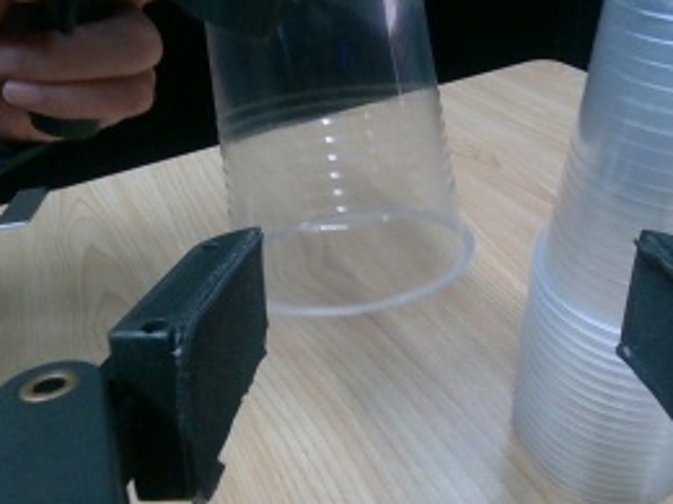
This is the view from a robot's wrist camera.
Query: depth of pixel (374, 445)
I need it in centimeters. Answer in a sentence.
Result: The camera is 23.8 cm from pixel (374, 445).
Query: Taking pixel (283, 86) as the reference, how far behind it is the wooden table at (386, 438) in depth (centimeters)? Tell me briefly.
Result: Looks like 11.4 cm.
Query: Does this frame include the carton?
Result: Nope.
